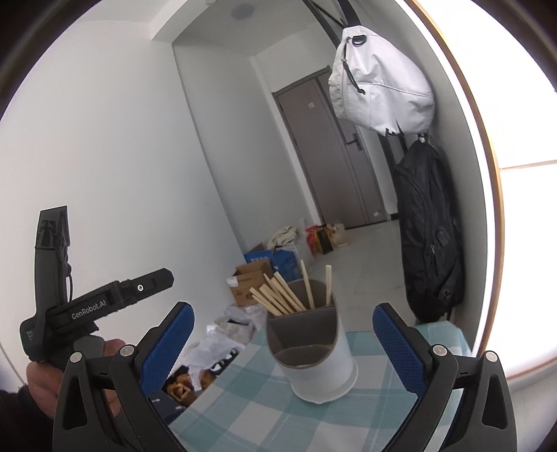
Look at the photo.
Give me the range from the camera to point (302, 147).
2478 millimeters
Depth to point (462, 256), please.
373 millimeters
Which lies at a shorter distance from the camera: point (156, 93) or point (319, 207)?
Point (156, 93)
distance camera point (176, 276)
1074 millimeters
